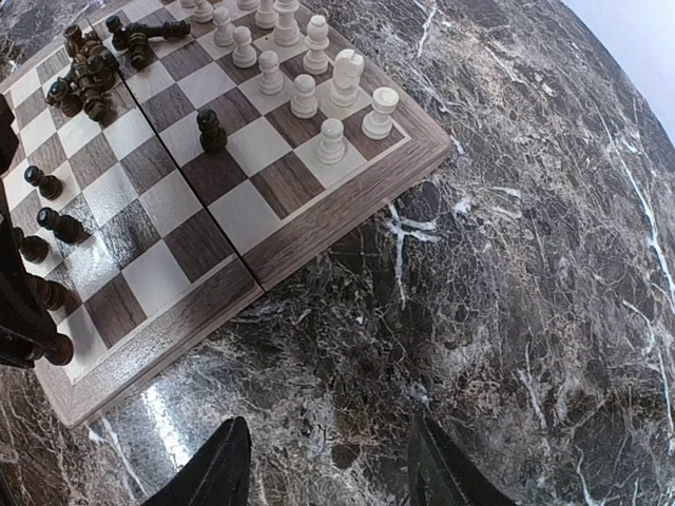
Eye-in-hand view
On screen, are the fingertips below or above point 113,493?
Above
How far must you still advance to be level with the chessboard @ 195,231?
About 4.2 inches
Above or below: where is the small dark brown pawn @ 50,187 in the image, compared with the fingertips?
Above
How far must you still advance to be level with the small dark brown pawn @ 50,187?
About 4.3 inches
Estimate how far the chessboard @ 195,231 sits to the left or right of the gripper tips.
Left 2.8 inches
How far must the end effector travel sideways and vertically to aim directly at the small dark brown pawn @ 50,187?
Left 6.7 inches and up 1.9 inches
